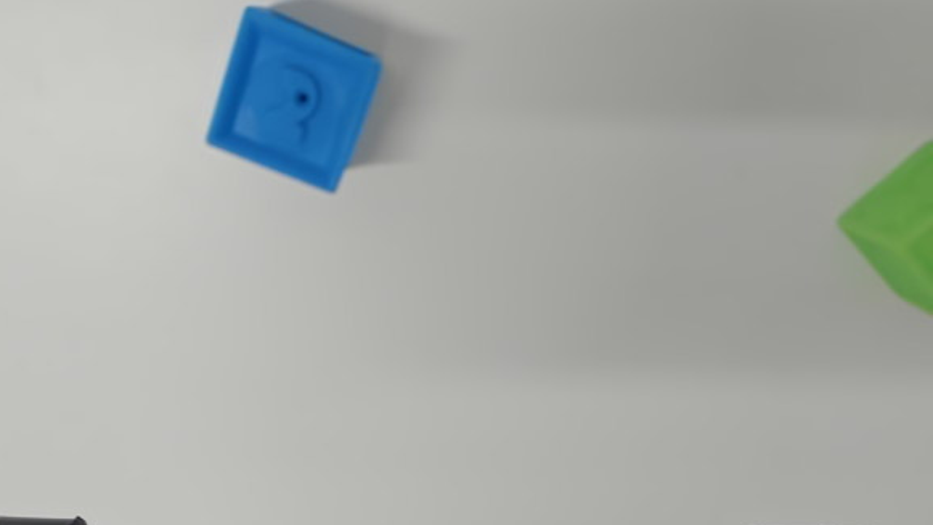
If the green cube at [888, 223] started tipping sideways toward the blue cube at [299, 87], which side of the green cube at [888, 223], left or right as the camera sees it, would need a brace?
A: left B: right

A

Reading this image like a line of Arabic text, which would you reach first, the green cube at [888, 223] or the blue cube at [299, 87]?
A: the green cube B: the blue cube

A

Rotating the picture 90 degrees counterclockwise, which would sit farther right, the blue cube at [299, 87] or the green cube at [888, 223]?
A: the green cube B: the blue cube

A

